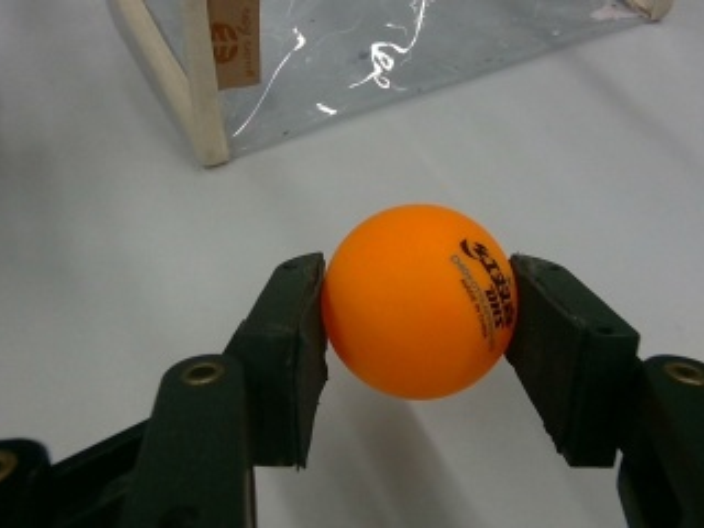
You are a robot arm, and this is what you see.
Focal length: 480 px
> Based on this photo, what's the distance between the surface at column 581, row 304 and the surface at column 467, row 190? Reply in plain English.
Around 116 mm, point to point.
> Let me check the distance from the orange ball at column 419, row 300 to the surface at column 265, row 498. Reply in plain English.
approx 87 mm
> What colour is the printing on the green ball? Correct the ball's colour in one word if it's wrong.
Orange
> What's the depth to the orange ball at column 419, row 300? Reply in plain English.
The orange ball at column 419, row 300 sits about 69 mm away.
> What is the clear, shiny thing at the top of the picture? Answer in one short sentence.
It looks like a sheet of clear plastic with pale wooden edging.
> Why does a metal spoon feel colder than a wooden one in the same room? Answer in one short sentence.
Metal carries heat away from your hand faster than wood does.
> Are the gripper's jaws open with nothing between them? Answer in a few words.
No, they're holding something.
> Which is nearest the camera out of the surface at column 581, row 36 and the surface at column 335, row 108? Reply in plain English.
The nearer one is the surface at column 335, row 108.
